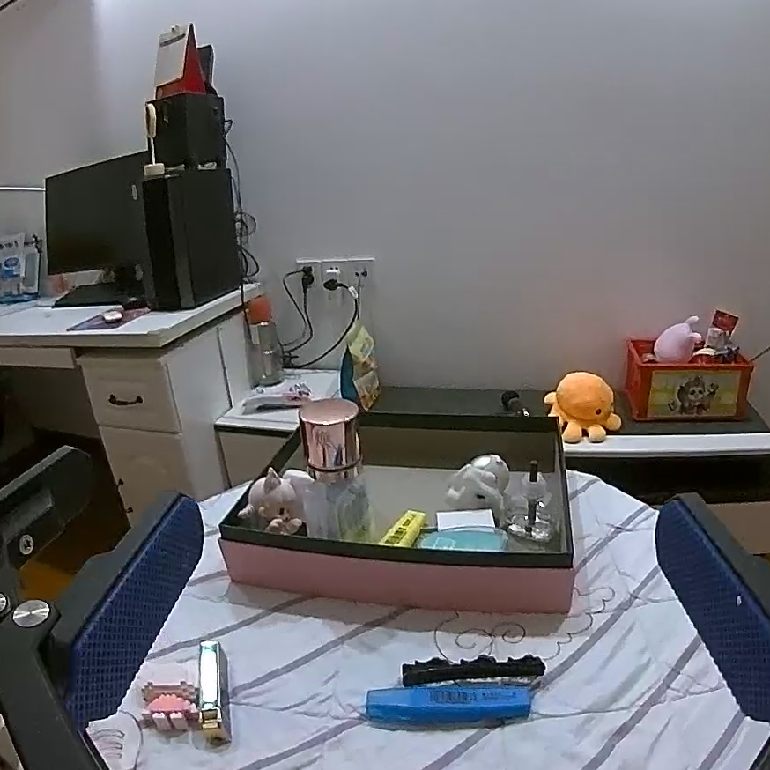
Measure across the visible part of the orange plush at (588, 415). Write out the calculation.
Actual size ≈ 17.6 cm
Endpoints: (565, 376), (602, 439)
Size in the image = √((602 - 565)² + (439 - 376)²) = 73 px
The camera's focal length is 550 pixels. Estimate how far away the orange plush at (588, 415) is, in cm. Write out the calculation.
Distance = focal length × actual size / size in the image = 550 × 17.6 / 73 = 132.6 cm
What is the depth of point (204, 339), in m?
1.32
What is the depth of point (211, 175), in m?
1.37
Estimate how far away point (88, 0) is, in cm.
143.6
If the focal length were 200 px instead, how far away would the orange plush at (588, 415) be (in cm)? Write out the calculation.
Distance = focal length × actual size / size in the image = 200 × 17.6 / 73 = 48.2 cm
